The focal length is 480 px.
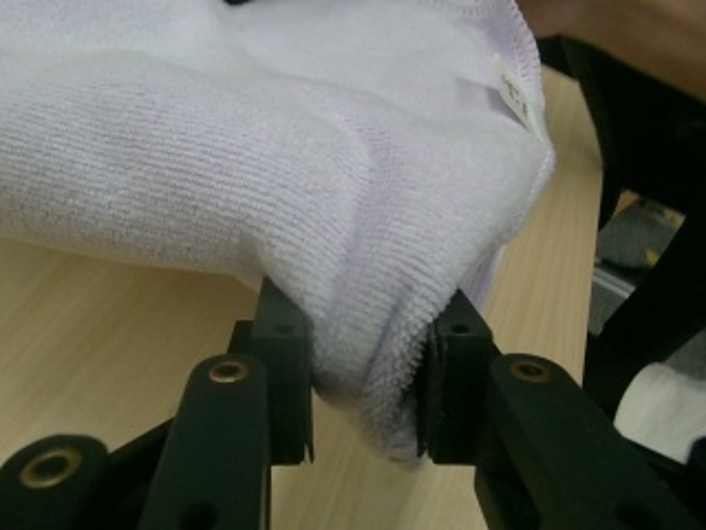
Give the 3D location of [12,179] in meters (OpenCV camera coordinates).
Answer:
(-0.065, -0.016, 0.086)

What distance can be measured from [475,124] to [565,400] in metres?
0.088

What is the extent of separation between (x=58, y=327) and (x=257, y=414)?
0.154 metres

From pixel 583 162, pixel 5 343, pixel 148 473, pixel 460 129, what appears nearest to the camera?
pixel 148 473

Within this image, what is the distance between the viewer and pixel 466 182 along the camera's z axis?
0.101m

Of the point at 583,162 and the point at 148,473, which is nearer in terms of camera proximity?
the point at 148,473

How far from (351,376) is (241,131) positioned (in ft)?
0.170

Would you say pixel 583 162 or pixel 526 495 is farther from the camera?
pixel 583 162

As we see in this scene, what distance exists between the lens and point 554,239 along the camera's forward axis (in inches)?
12.03

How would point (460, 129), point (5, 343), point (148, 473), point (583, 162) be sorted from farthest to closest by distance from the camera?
point (583, 162) > point (5, 343) > point (460, 129) > point (148, 473)

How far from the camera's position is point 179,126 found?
9.0 centimetres

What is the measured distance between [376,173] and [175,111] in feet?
0.138

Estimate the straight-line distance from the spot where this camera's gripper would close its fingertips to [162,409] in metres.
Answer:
0.102

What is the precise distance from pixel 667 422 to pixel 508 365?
11.24 inches

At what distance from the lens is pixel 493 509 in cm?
7.4

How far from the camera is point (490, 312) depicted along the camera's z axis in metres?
0.253

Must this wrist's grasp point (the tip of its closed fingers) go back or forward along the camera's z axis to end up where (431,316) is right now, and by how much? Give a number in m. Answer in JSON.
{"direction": "back", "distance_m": 0.028}

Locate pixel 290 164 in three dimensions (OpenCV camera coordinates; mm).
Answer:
(-12, -20, 92)

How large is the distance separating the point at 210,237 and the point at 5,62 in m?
0.057

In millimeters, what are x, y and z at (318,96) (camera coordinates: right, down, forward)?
(-8, -41, 116)

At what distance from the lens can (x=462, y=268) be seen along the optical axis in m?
0.091

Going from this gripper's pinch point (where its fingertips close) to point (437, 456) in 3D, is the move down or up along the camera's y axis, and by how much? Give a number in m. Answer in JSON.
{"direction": "down", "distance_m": 0.025}

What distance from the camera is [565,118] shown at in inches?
15.60

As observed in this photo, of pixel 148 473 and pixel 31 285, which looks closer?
pixel 148 473

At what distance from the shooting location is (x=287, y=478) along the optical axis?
0.572 ft

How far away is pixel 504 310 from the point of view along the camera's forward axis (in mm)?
258

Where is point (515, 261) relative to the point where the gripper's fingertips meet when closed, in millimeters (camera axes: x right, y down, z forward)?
(93, -9, 169)
